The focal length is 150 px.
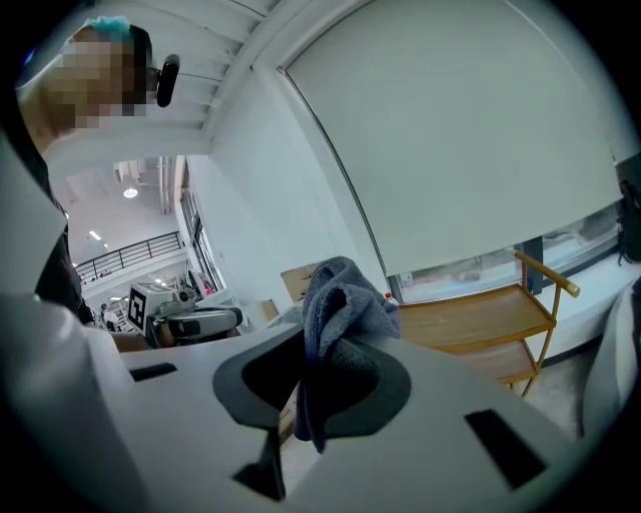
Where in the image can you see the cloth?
(341, 307)

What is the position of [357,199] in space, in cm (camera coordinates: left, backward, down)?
(-23.1, -88.5, -32.2)

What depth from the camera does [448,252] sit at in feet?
2.14

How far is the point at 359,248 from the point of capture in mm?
774

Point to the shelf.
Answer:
[482, 311]

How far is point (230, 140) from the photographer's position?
45.72 inches

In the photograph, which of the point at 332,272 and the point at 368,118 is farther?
the point at 368,118

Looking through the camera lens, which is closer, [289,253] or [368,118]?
[368,118]

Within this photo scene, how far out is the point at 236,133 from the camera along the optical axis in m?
1.08

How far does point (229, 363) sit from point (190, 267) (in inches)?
286.93

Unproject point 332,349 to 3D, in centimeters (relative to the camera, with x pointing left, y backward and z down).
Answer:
(-0.7, -7.8, 5.6)

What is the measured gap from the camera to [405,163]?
66.2 centimetres

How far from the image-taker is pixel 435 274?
42.28 inches

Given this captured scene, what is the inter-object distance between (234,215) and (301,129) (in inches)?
44.53

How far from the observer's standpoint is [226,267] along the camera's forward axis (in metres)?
2.05

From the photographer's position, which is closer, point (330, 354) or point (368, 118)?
point (330, 354)

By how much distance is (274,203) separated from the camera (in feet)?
3.37

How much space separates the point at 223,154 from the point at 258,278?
1.40 meters

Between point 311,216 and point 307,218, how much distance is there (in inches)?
1.32
